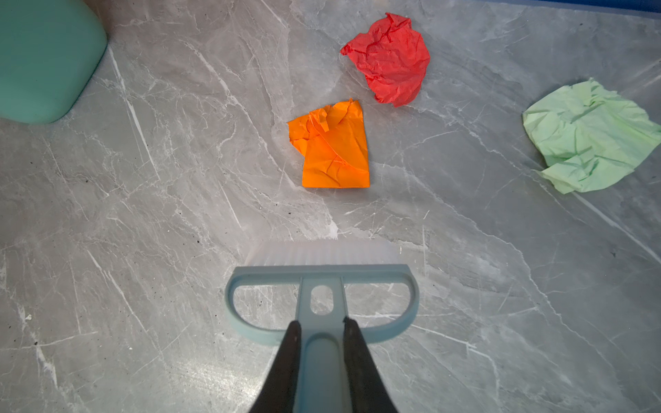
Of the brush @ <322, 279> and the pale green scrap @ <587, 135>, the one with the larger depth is the pale green scrap.
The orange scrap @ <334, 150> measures 8 cm across.
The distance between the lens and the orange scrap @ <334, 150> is 27 cm.
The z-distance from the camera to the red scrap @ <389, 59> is 29 cm.
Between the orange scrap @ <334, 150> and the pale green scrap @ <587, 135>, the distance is 27 cm.
